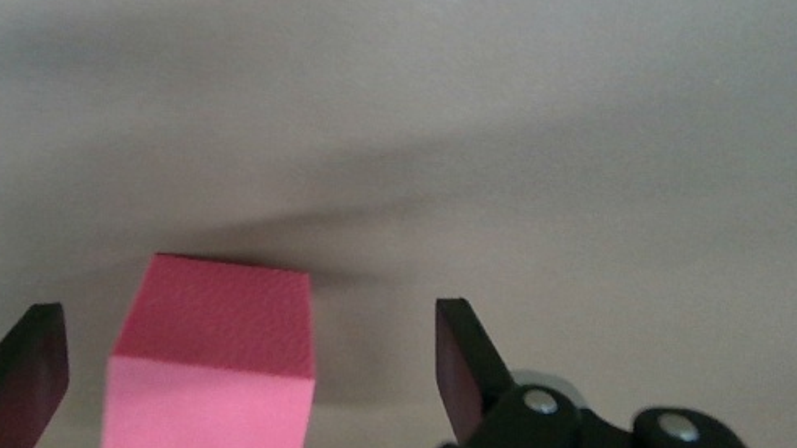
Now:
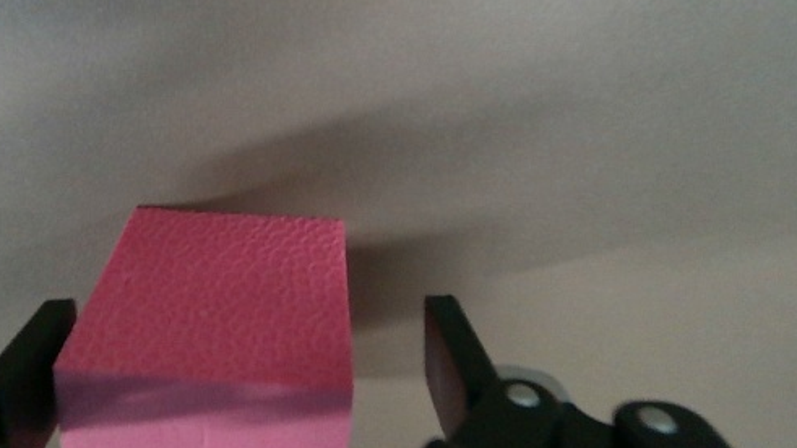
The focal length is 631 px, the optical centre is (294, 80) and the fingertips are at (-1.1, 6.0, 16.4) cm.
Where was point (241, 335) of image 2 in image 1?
[240, 343]
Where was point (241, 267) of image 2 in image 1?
[235, 299]
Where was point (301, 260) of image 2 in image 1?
[277, 297]
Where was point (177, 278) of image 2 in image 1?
[190, 304]
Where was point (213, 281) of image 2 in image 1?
[216, 307]
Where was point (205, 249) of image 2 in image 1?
[208, 286]
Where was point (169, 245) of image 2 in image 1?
[182, 282]
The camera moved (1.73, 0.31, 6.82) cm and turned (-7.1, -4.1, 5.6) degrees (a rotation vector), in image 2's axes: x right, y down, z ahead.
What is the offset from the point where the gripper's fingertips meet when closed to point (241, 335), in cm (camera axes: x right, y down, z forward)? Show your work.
In image 1: (240, 343)
Lens distortion: small
With the camera's turn undone = (240, 343) rotated by (7.1, 4.1, -5.6) degrees = (308, 257)
Disparity in y = 257 - 335 = -78 px
Pixels from centre = 257 - 80 = 177 px
Depth = (focal length × move down - pixels from centre × move ahead) / disparity = (631 × 0.31 - 177 × 6.82) / (-78) = (195.61 - 1207.14) / (-78) = -1011.53 / (-78) = 13.0 cm
Right of the camera = (x - centre x) × depth / focal length = (241 - 294) × 13.0 / 631 = -1.1 cm
Down from the camera = (y - centre y) × depth / focal length = (335 - 80) × 13.0 / 631 = 5.3 cm
Offset = (right, down, depth) - fingertips = (-1.1, 5.3, 13.0) - (-1.1, 6.0, 16.4) = (0.0, -0.7, -3.4) cm
Would the fingertips close on that exact spot? maybe
